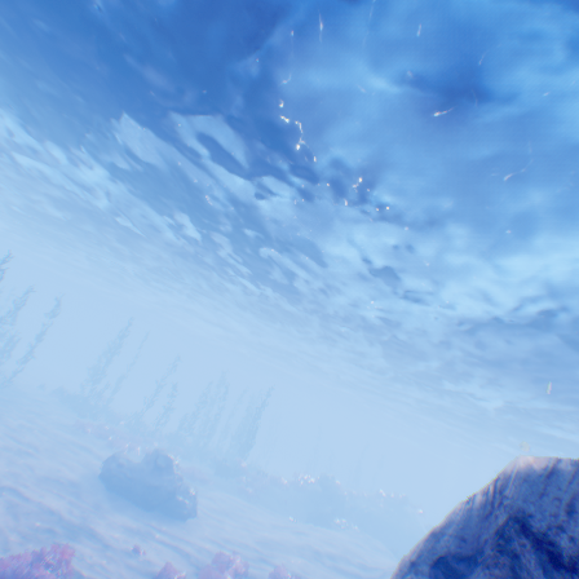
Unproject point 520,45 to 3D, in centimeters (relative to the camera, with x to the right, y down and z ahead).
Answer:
(399, -422, 660)

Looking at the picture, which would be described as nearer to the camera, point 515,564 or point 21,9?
point 515,564

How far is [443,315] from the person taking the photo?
1915cm

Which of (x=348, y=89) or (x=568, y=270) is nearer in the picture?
(x=348, y=89)

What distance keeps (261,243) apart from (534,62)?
14.7 meters

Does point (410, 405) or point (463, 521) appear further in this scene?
point (410, 405)

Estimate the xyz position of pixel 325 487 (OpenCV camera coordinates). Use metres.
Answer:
(3.10, 16.59, 37.31)

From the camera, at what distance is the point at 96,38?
10959 millimetres

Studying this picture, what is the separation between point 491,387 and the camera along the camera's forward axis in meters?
26.6

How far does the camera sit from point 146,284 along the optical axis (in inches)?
1782

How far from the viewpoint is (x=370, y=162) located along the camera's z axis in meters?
11.1

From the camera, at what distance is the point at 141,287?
159 feet

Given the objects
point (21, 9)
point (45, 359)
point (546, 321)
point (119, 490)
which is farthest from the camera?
point (45, 359)

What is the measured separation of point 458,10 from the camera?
647cm

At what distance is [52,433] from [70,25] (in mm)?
23132

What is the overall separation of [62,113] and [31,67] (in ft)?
7.53

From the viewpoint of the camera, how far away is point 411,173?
10862 mm

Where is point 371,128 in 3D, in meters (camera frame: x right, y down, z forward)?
(2.06, -4.05, 9.89)

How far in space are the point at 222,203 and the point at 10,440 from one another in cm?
1558

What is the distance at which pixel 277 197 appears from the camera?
1517cm

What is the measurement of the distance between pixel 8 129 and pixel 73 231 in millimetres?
16793

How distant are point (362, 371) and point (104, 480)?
2433 centimetres

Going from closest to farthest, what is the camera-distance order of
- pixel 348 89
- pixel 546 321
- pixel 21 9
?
pixel 348 89 < pixel 21 9 < pixel 546 321
